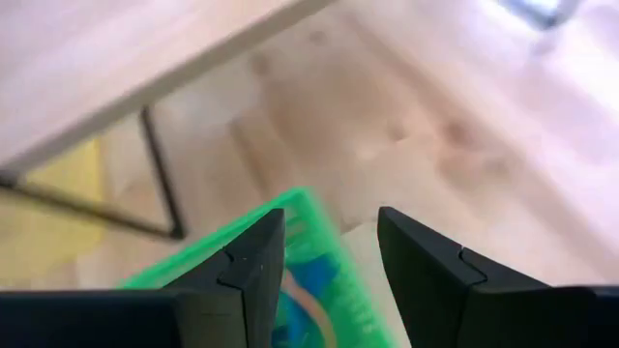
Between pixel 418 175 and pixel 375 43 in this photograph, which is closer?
pixel 418 175

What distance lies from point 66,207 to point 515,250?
11.19 inches

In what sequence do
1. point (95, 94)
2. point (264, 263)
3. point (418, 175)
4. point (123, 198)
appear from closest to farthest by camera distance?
point (264, 263) < point (95, 94) < point (418, 175) < point (123, 198)

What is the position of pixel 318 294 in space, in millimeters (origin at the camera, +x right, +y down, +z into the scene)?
(6, 74, 195)

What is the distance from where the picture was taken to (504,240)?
21.6 cm

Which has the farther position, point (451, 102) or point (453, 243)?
point (451, 102)

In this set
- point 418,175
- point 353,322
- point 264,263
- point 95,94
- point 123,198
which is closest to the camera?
point 264,263

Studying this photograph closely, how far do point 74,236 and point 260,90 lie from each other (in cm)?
22.2

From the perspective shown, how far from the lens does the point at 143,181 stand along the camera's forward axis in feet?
1.00

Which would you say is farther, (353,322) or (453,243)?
(353,322)

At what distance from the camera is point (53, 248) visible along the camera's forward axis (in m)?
0.29

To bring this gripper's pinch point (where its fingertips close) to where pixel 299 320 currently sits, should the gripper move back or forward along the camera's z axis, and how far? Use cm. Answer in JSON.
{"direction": "forward", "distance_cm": 8.0}

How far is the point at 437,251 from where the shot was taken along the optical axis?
7.3cm

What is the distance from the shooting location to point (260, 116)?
0.31 metres

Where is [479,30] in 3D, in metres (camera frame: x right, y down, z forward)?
(0.161, -0.135, 0.293)

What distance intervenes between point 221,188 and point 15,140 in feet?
0.49

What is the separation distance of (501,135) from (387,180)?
0.316 ft

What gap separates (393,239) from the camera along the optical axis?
0.304 feet

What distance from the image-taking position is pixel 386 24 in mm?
321

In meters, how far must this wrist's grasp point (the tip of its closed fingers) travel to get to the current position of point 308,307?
0.10

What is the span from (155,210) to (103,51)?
162 millimetres

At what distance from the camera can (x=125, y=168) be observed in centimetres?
31.7

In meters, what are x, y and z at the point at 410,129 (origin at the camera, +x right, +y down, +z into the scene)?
(0.087, -0.038, 0.267)

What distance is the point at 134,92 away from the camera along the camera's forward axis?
147 millimetres

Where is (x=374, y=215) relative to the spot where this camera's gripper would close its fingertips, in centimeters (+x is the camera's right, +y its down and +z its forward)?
(4.1, 1.3, 13.4)

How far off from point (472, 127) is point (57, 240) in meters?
0.39

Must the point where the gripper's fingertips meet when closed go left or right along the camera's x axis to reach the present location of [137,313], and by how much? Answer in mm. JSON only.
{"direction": "left", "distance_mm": 29}
